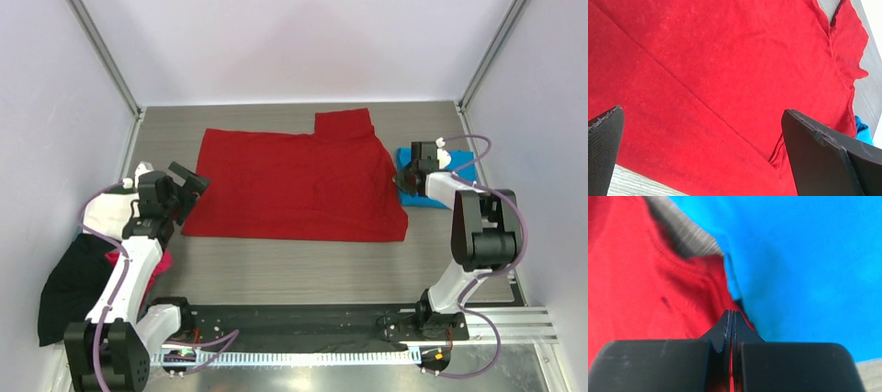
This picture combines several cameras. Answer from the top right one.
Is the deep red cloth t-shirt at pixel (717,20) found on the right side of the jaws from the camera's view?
Yes.
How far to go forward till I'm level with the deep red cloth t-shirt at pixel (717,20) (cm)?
18
